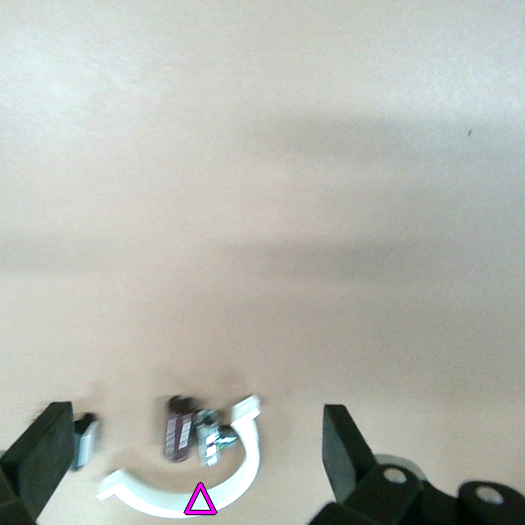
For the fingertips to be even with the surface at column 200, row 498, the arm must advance 28 centimeters.
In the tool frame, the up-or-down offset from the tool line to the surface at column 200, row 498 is 22 centimeters down.
